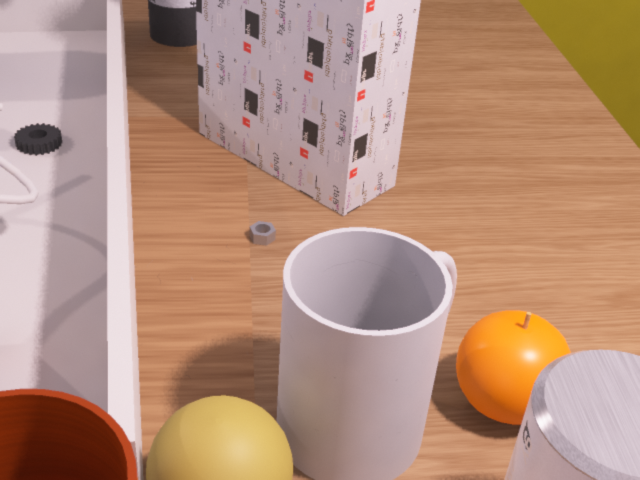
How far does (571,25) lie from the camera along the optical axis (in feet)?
4.789

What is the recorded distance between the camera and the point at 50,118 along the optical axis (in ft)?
2.266

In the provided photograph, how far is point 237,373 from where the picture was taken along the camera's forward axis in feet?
1.567

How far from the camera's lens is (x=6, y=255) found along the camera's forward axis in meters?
0.545

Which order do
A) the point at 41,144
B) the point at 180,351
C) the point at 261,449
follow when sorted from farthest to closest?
the point at 41,144, the point at 180,351, the point at 261,449

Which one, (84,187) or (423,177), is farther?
(423,177)

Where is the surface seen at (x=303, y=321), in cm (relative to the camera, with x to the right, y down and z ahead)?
(-0.7, 3.6, 37.0)

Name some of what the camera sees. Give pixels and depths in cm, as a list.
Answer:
- nut [262, 233]: 57.3 cm
- gear [38, 139]: 64.6 cm

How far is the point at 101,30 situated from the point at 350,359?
1.926ft

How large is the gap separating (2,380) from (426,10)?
66.2 cm

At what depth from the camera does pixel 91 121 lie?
69.1cm

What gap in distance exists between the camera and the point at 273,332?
19.97 inches

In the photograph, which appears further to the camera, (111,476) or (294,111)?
(294,111)

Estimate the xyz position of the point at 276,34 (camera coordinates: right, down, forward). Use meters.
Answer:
(-0.030, -0.142, 0.578)

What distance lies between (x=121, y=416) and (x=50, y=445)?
3.4 cm

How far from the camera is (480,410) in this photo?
448mm

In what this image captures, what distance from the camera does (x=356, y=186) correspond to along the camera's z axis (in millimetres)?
603

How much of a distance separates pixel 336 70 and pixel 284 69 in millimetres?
50
